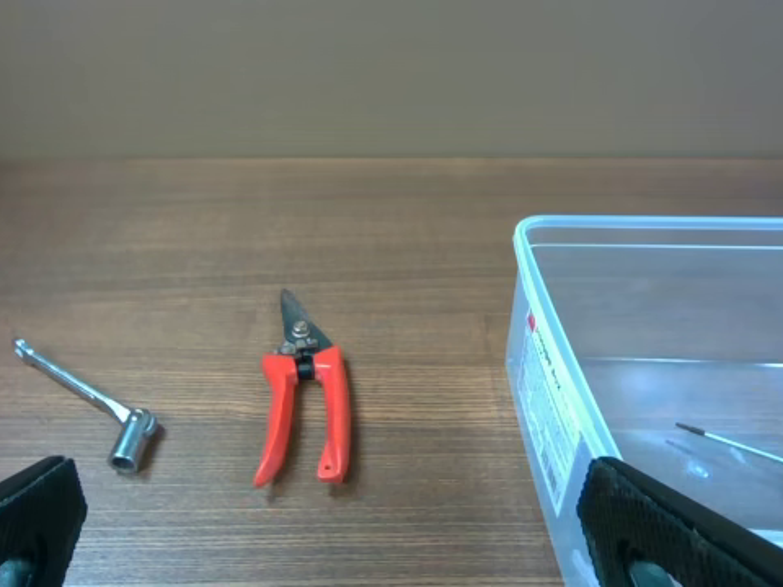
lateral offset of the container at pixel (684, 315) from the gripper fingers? 20.6 centimetres to the right
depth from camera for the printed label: 21.3 centimetres
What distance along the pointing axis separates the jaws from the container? 20.4 centimetres
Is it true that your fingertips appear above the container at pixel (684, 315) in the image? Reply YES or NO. NO
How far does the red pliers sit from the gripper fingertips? 24.5 centimetres
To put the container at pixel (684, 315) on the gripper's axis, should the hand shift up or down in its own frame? down
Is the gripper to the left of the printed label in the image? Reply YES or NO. YES
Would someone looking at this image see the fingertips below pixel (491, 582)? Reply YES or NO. NO
